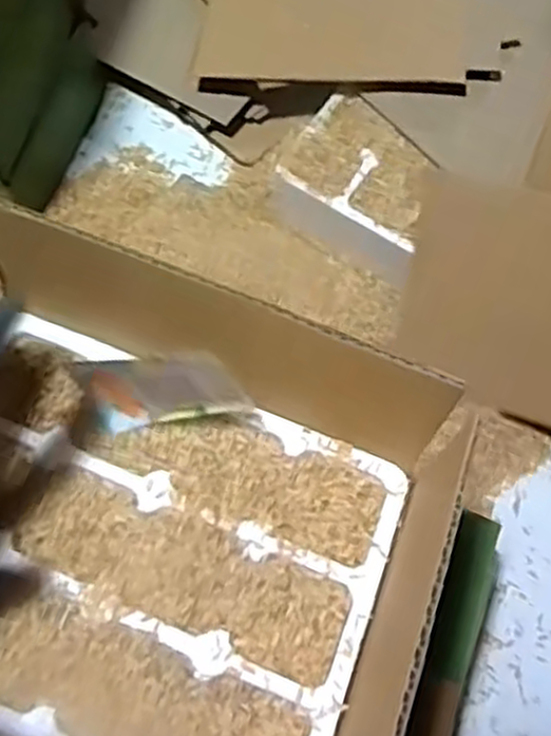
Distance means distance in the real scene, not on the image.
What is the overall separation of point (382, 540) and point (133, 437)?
13.9cm

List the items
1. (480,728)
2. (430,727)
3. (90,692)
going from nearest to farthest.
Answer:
(90,692), (430,727), (480,728)

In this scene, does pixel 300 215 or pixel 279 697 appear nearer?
pixel 279 697

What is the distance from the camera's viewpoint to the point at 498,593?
25.52 inches

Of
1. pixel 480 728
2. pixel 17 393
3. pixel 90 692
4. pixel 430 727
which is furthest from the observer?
pixel 480 728

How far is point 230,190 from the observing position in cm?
75.3

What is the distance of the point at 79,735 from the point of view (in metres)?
0.39

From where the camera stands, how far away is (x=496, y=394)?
2.172 feet

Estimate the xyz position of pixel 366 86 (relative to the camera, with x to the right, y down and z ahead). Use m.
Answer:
(0.083, -0.257, 0.723)

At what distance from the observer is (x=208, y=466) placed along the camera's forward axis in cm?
44.3

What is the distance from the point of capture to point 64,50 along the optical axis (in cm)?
68.5

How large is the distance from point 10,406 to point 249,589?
15.5 cm

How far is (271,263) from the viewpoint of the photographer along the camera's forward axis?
2.359 feet

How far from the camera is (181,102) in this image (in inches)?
29.20

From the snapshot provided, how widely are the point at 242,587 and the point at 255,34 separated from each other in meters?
0.54

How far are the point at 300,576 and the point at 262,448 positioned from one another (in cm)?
6.7

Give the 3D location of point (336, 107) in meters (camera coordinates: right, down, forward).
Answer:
(0.055, -0.234, 0.716)

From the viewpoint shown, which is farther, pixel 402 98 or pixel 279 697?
pixel 402 98

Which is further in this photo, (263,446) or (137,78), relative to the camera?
(137,78)

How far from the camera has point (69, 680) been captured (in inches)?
15.45

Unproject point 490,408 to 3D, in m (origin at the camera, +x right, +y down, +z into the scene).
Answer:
(0.170, 0.028, 0.668)

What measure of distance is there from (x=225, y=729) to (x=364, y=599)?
0.284 ft

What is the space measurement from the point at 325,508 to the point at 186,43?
19.72 inches
